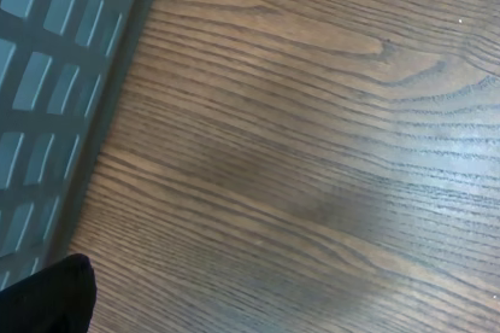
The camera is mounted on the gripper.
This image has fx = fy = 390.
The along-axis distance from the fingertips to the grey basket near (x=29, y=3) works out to 8.4 cm.
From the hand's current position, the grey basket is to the left.
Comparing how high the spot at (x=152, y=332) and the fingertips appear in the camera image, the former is lower.
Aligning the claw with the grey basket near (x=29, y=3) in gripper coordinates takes 10.0 cm to the left and 5.4 cm up.
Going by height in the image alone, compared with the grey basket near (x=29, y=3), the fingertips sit lower.
